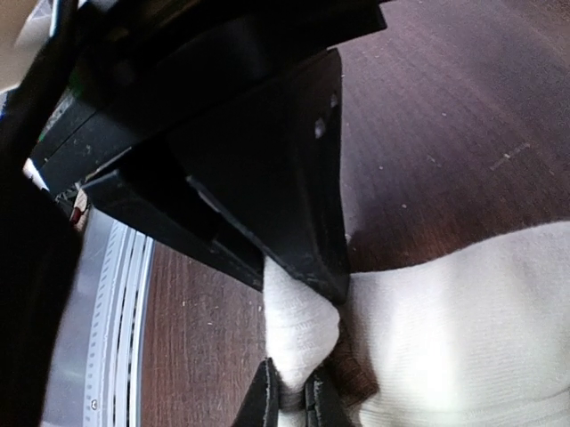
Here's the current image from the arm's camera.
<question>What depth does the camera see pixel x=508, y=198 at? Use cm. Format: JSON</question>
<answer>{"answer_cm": 7.9}</answer>
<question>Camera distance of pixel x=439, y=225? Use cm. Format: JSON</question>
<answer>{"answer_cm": 9.3}</answer>
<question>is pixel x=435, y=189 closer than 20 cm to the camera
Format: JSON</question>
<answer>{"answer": true}</answer>
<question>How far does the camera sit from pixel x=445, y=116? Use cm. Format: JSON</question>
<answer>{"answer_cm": 10.7}</answer>
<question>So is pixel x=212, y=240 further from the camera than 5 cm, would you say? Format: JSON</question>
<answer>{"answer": true}</answer>
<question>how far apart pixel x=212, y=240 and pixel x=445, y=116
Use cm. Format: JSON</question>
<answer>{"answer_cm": 10.1}</answer>
